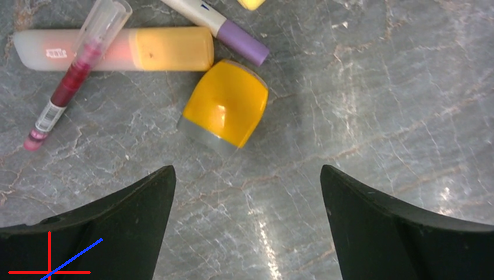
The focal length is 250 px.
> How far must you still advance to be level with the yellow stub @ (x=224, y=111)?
Close to 1.1 in.
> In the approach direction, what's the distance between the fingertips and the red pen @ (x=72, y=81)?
Approx. 1.5 in.
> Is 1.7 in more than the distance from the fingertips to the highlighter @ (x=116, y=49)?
nope
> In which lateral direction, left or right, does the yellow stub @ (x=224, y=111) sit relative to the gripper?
Left, that's it.
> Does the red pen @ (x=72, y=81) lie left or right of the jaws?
Left, no doubt.
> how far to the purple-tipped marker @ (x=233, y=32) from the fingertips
I estimate 3.2 in.
